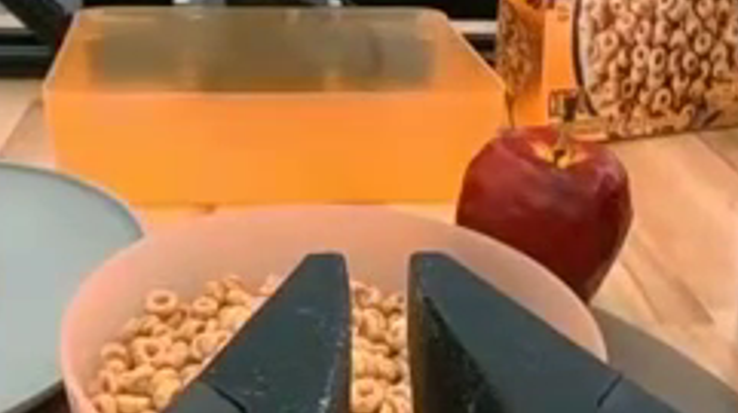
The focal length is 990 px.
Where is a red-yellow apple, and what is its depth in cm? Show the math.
Pixel: (549, 200)
Edges: (479, 153), (623, 240)
Size in pixels = sqrt((623 - 479)^2 + (240 - 153)^2) = 168 px
Physical size ≈ 6.8 cm
Distance = focal length * physical size / size in pixels = 990 * 6.8 / 168 = 40.1 cm
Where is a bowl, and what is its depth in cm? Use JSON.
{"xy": [255, 240], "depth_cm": 39.5}
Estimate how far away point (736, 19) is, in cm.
64.2
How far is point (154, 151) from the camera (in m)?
0.54
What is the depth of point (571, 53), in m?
0.61
